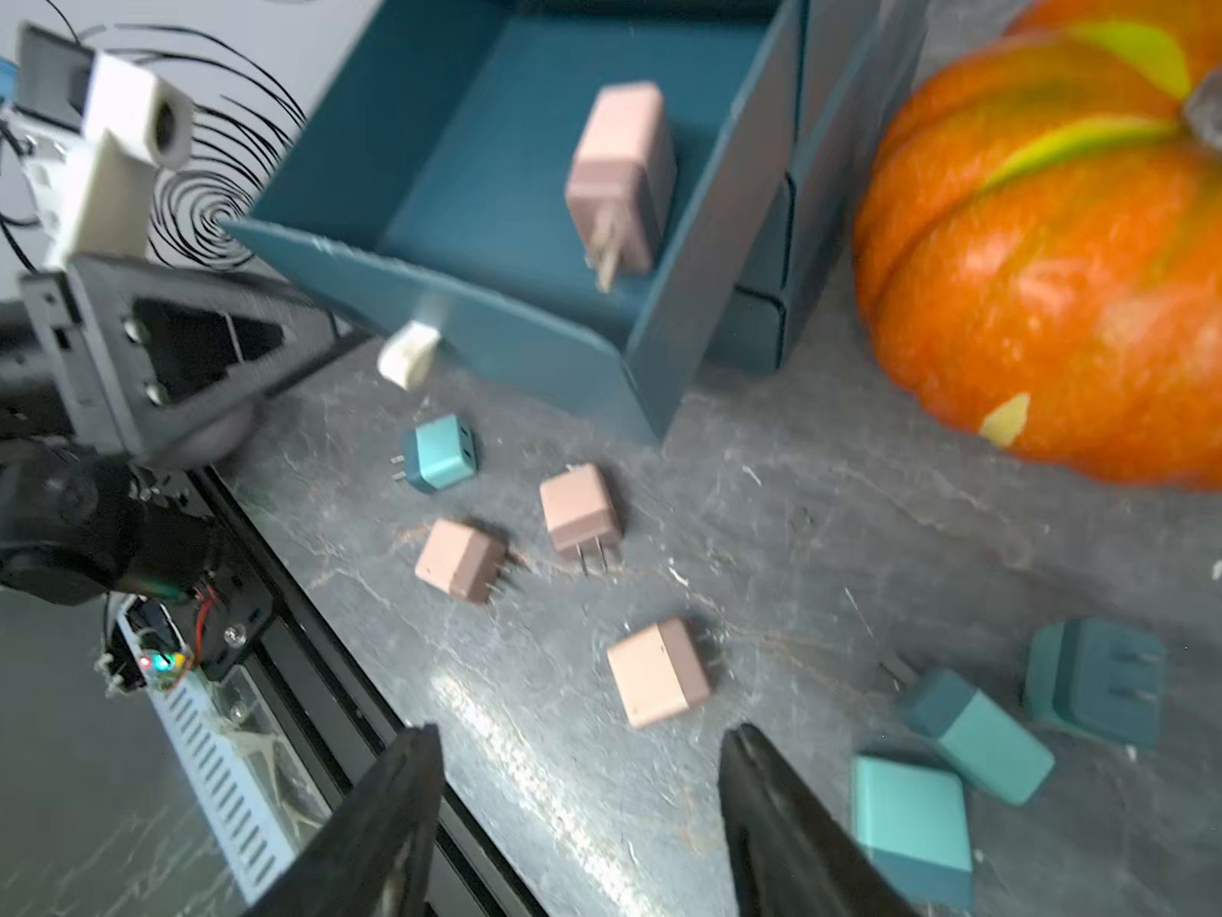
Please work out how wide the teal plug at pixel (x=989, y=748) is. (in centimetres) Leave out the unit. 3
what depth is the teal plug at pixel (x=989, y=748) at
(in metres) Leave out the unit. 0.21
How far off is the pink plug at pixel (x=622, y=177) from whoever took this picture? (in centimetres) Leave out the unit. 17
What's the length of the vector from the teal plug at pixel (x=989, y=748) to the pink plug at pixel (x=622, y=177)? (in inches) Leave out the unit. 10
